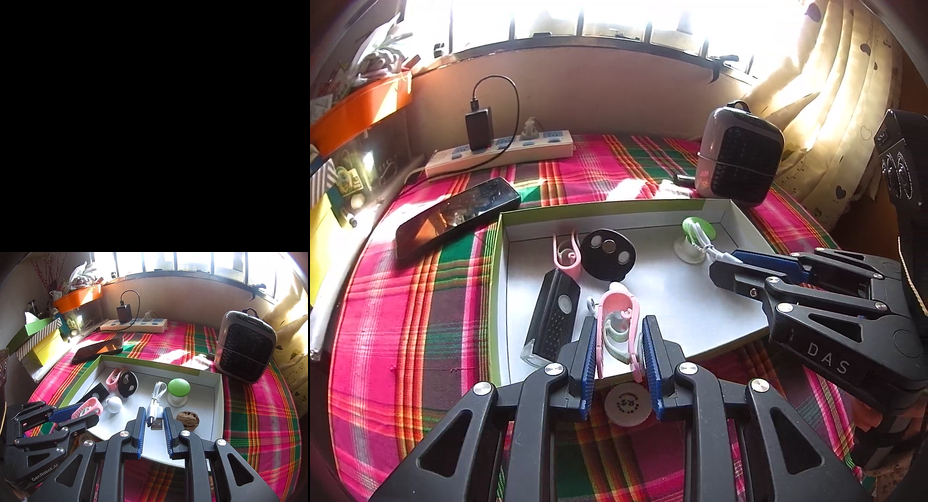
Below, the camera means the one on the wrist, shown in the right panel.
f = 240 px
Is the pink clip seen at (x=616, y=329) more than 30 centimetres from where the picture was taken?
No
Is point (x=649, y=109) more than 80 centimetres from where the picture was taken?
No
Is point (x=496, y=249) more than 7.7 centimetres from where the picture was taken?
Yes
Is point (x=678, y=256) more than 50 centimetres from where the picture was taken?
No
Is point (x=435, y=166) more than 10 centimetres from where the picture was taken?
Yes
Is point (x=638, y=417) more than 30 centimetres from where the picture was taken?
No
